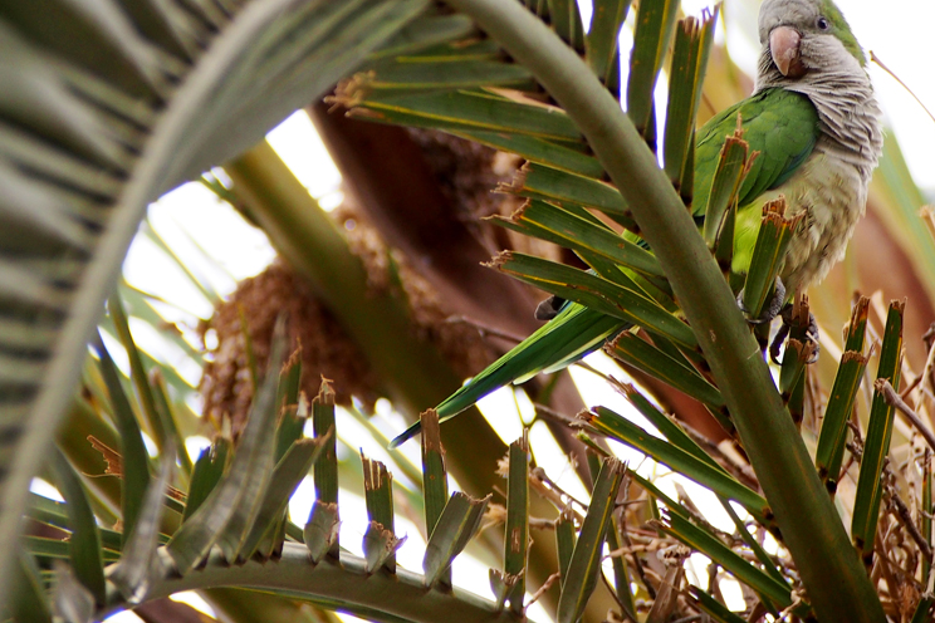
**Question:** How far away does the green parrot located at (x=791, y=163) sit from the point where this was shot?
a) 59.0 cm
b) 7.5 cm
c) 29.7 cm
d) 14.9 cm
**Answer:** a

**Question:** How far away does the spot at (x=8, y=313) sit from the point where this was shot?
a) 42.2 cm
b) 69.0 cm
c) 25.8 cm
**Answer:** c

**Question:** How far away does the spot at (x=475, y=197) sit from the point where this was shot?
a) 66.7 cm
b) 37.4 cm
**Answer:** a

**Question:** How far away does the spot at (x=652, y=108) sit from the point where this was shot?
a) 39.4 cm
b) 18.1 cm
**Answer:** a

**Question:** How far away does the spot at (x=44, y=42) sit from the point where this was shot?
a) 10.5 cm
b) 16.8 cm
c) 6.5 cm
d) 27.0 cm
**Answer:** d

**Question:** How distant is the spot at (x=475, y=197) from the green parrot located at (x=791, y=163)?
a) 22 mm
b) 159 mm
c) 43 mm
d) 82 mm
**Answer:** b

